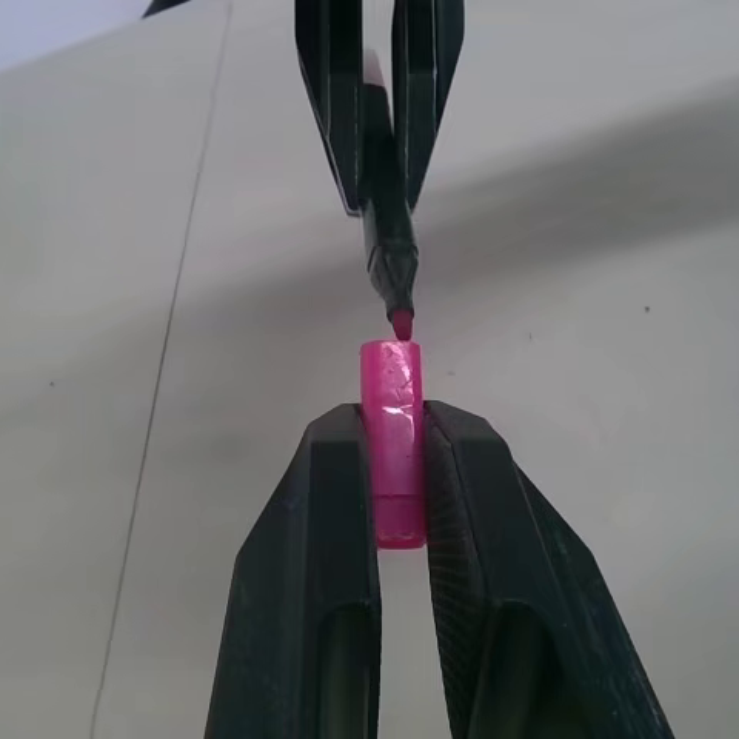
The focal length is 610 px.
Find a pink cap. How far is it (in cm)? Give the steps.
Pixel: (388, 362)
Endpoints: (390, 340), (397, 548)
Size in the image = √((397 − 390)² + (548 − 340)²) = 208 px
Real size ≈ 3.3 cm
Depth = focal length × real size / size in the image = 610 × 3.3 / 208 = 9.7 cm
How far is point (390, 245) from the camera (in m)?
0.114
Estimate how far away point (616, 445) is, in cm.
22.6
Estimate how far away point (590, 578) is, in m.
0.065
